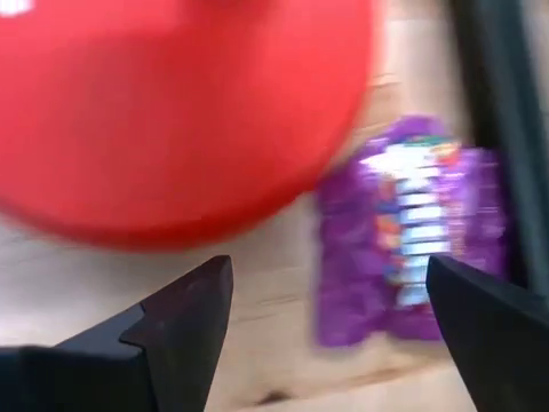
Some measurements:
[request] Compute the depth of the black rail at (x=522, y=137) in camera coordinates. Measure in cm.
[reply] 14.5 cm
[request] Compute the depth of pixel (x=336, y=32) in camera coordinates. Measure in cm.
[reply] 13.0 cm
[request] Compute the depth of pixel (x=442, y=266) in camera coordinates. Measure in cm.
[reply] 9.5 cm
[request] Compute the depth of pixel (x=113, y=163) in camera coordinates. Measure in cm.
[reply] 11.0 cm
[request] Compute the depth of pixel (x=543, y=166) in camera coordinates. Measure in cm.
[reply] 14.4 cm
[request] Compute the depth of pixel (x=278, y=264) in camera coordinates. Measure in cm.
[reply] 13.8 cm
